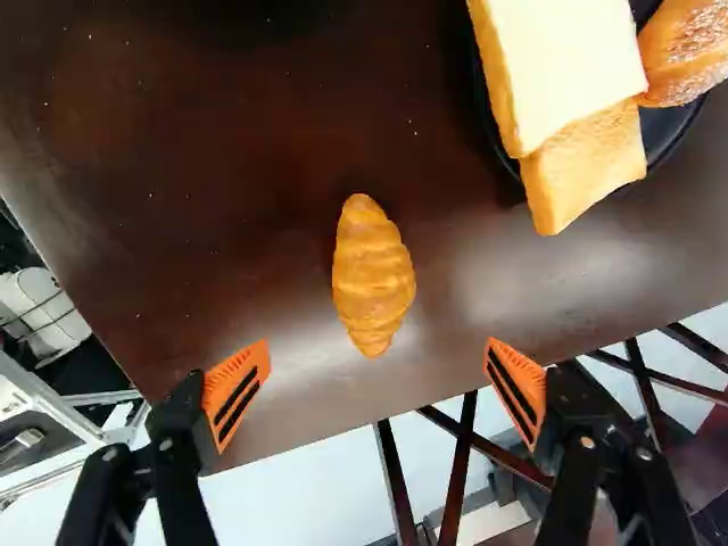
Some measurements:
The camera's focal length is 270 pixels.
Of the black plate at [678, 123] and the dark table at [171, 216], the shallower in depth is the dark table.
